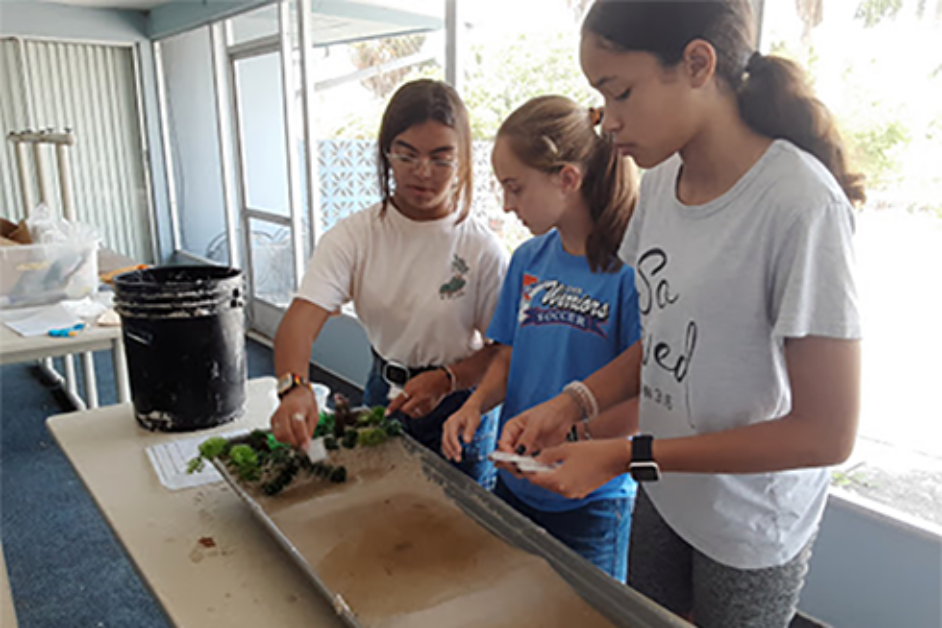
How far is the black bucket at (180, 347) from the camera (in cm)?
144.4
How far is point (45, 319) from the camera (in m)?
2.332
